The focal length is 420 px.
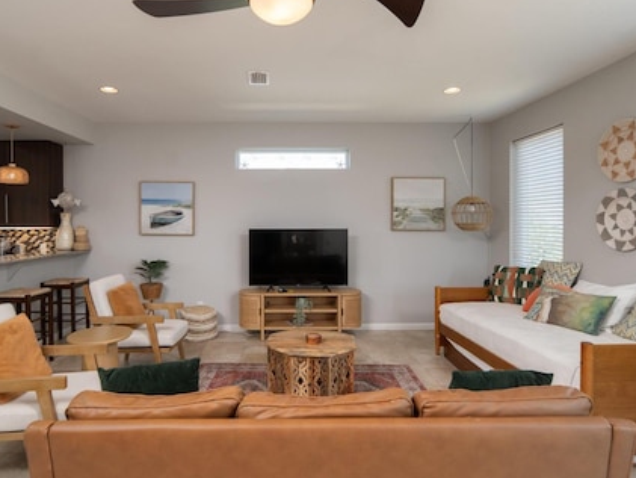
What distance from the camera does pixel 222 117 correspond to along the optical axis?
5.03 meters

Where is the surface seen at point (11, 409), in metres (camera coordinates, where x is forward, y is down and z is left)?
(2.09, 0.88, 1.60)

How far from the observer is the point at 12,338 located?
2261mm

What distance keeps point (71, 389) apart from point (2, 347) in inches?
17.2

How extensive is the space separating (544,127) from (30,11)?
4663 millimetres

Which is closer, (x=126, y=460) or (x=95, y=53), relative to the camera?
(x=126, y=460)

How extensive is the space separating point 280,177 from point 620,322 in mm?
3742

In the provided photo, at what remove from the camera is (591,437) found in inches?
56.0

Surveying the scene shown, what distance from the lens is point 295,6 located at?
1.73 meters

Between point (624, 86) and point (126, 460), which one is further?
point (624, 86)

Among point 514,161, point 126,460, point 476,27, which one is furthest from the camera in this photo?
point 514,161

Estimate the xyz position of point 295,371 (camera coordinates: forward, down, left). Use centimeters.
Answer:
(309, 96, 18)

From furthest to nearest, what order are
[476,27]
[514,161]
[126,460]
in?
[514,161]
[476,27]
[126,460]

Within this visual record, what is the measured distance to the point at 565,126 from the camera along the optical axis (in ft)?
13.9

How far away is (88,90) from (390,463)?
13.6ft

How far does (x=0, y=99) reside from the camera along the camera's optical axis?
3514 mm

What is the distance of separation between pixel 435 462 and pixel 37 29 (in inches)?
132

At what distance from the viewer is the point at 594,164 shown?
3.89 metres

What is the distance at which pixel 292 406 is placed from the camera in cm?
145

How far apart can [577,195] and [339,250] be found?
99.9 inches

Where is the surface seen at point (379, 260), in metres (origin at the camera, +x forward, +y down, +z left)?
(5.59, 0.28, -0.79)

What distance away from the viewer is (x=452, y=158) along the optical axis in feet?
18.5

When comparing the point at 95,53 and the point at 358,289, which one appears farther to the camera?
the point at 358,289
